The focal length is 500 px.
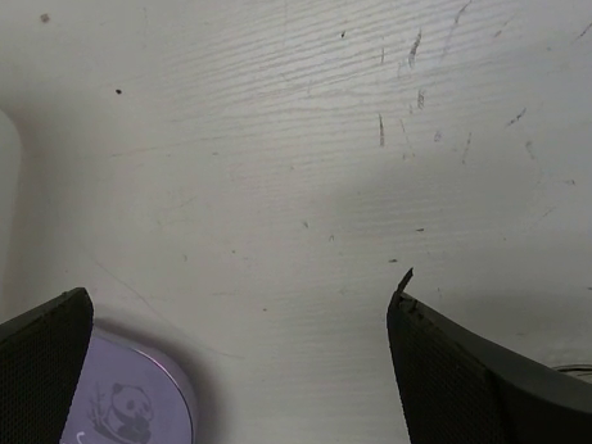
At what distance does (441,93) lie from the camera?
0.259 meters

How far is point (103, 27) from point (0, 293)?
202 millimetres

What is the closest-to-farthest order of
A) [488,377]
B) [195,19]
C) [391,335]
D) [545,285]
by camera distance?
[488,377] < [391,335] < [545,285] < [195,19]

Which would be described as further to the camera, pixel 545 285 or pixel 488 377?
pixel 545 285

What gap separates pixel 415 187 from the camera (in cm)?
26.9

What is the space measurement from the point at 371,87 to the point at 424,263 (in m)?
0.097

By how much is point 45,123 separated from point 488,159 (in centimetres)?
27.5

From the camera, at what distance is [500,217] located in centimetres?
26.0

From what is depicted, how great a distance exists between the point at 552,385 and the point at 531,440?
0.013m

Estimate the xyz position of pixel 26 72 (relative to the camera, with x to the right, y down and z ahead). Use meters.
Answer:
(-0.181, -0.100, 0.327)

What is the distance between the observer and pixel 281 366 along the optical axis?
0.304m

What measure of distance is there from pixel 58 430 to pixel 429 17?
9.47 inches

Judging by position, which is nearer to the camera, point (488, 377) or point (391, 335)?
point (488, 377)

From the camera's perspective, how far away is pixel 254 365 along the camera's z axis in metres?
0.309

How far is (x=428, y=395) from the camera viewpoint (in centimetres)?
11.4

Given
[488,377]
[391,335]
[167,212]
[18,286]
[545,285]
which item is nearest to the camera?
[488,377]

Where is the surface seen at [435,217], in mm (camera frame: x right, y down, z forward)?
(73, -2, 268)

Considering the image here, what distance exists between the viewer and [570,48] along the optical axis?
0.242m

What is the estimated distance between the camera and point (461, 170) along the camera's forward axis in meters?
0.262

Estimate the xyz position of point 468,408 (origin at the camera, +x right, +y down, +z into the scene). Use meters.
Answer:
(0.031, 0.034, 0.093)

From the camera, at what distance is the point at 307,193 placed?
28.5cm

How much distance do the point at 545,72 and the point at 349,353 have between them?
0.175 meters
